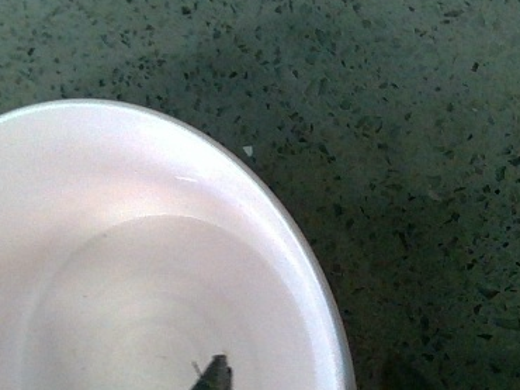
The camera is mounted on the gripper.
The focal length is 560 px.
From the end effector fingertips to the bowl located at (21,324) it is 3.5 inches.
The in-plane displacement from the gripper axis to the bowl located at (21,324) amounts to 2.9 inches left and 1.0 inches down.
